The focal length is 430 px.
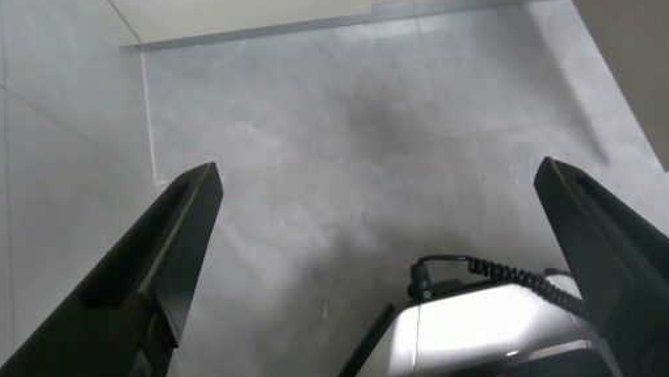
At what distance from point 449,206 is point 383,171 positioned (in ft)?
0.439

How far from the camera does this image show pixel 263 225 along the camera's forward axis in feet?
2.404

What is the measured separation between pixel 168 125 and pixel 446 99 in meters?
0.496

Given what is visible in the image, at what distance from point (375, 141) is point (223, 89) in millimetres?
281

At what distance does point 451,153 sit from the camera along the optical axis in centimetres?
77.7

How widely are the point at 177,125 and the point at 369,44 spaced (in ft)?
1.200

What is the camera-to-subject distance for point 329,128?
2.503 ft

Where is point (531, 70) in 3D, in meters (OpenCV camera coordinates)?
(0.376, -0.224, 0.802)

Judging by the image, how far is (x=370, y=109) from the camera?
773 millimetres

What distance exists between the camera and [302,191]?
748 millimetres

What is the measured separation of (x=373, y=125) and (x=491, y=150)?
224 millimetres

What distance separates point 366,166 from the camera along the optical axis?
30.03 inches

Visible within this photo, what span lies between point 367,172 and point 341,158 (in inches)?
2.09

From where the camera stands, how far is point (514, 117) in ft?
2.599

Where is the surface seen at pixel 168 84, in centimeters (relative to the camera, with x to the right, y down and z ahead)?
(-28.1, -17.6, 74.0)

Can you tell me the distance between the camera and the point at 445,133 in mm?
781

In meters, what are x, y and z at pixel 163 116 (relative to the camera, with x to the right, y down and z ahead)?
(-0.292, -0.123, 0.744)

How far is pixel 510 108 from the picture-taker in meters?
0.796
